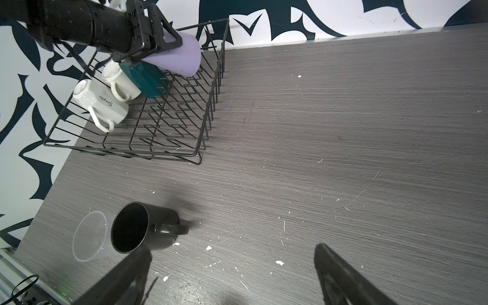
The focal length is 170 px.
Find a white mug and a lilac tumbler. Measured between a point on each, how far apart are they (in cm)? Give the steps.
White mug: at (92, 94), depth ≈ 43.4 cm
Lilac tumbler: at (180, 59), depth ≈ 36.0 cm
Gap in the image plane ≈ 25.1 cm
Depth gap = 43.4 − 36.0 = 7.4 cm
Straight-line distance = √(gap in the image plane² + depth gap²) = √(25.1² + 7.4²) = 26.2 cm
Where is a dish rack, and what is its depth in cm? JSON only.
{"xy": [165, 127], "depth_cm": 49.1}
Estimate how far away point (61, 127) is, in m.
0.596
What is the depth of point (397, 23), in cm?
40.2
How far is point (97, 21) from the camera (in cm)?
23.5
